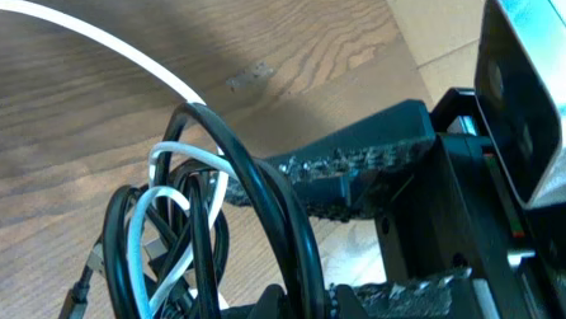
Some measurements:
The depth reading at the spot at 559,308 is 117 millimetres.
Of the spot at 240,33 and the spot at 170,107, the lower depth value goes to the spot at 170,107.
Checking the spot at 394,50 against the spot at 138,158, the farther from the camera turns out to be the spot at 394,50.
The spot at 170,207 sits 139 millimetres from the camera.
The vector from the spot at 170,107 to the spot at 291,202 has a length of 315 millimetres.
